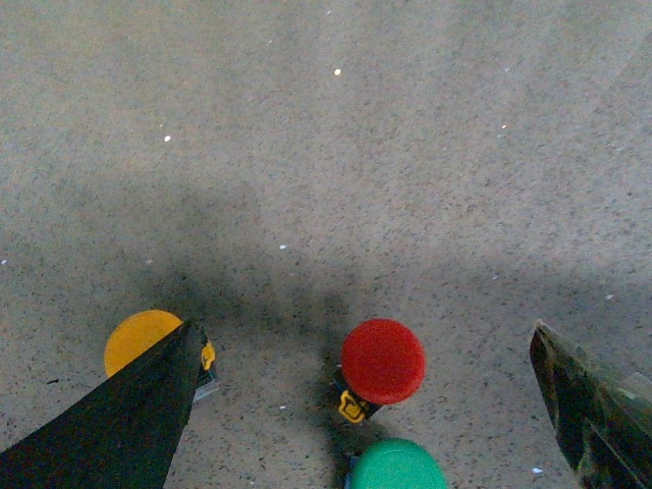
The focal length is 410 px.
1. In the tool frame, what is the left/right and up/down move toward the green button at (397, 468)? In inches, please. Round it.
right 1; down 3
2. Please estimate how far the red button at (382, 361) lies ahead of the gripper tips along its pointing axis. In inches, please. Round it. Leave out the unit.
2
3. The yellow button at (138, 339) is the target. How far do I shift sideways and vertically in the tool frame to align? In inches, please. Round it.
left 4; down 2
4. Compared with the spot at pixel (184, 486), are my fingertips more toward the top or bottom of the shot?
top
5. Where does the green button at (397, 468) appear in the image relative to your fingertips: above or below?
below
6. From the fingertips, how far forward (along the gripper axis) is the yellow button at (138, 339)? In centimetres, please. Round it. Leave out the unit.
6
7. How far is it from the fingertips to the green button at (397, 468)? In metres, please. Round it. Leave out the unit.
0.08
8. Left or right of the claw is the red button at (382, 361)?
right
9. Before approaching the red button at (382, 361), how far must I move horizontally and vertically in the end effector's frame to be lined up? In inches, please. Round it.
right 1; down 2
